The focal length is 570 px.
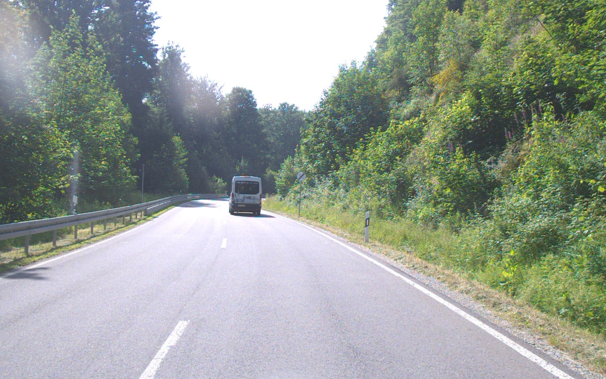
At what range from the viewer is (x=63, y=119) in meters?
35.5

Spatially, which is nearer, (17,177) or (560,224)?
(560,224)

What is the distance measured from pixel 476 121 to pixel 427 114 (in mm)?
13326

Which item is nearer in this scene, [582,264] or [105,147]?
[582,264]

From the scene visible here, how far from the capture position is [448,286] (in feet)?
31.8

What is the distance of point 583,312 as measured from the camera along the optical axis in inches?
324

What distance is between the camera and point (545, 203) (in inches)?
528

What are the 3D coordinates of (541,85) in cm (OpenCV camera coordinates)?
(852, -354, 2030)

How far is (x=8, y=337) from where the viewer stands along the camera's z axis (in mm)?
5960

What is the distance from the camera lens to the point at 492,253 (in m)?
12.9

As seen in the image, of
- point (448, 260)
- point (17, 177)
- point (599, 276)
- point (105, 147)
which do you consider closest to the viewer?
point (599, 276)

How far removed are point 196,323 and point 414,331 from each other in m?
2.54

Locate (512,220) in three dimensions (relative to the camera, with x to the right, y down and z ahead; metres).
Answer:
(4.83, 0.67, 13.06)

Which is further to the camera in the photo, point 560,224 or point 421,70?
point 421,70

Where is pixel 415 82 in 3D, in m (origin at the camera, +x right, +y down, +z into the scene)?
(8.71, -7.93, 44.09)

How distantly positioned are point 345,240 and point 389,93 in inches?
1542

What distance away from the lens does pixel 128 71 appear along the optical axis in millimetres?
75713

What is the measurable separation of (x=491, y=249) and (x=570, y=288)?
4701 mm

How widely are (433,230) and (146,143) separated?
211 feet

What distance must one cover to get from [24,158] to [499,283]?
58.8 ft

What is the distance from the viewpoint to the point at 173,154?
7798 cm

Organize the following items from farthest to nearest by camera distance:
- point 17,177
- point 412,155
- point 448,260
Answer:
point 412,155, point 17,177, point 448,260

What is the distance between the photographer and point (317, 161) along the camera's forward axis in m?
48.4
